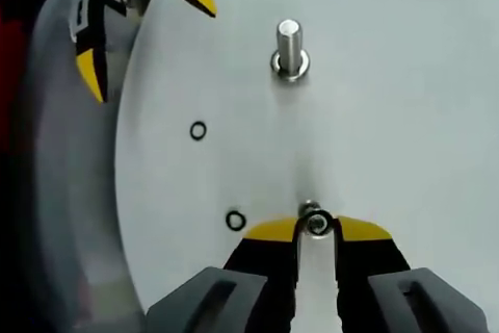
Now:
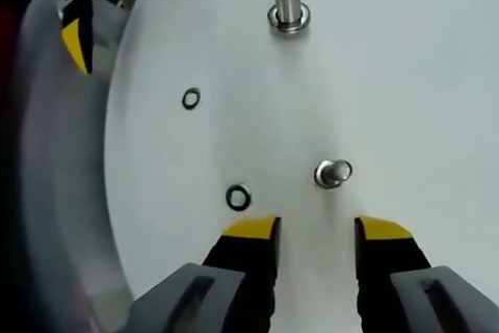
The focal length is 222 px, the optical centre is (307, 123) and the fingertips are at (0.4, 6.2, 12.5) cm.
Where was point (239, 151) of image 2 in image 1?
[238, 182]
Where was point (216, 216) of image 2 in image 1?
[216, 236]
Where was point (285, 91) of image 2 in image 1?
[281, 135]
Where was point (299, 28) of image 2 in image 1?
[299, 77]
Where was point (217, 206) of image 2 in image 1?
[217, 227]
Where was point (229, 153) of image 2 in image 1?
[229, 183]
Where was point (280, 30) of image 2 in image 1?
[280, 77]
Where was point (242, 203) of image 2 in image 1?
[239, 225]
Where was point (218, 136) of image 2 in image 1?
[221, 168]
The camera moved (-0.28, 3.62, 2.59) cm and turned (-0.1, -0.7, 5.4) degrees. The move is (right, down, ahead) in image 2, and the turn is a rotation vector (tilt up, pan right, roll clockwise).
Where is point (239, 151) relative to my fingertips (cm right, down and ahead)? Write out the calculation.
In image 1: (238, 182)
Lens distortion: too large to triangulate
Estimated depth ≈ 15.4 cm
Right of the camera ≈ -4.9 cm
Down from the camera ≈ 2.0 cm
From the fingertips = (right, down, depth) - fingertips = (-4.9, 2.0, 15.4) - (0.4, 6.2, 12.5) = (-5.3, -4.2, 2.9) cm
If I closed now, would that point be between the fingertips? no
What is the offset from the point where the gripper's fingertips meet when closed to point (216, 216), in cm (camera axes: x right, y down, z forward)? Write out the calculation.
In image 1: (216, 236)
Lens distortion: too large to triangulate
Estimated depth ≈ 14.0 cm
Right of the camera ≈ -6.6 cm
Down from the camera ≈ 6.7 cm
From the fingertips = (right, down, depth) - fingertips = (-6.6, 6.7, 14.0) - (0.4, 6.2, 12.5) = (-7.0, 0.5, 1.5) cm
If I closed now, would that point be between the fingertips? no
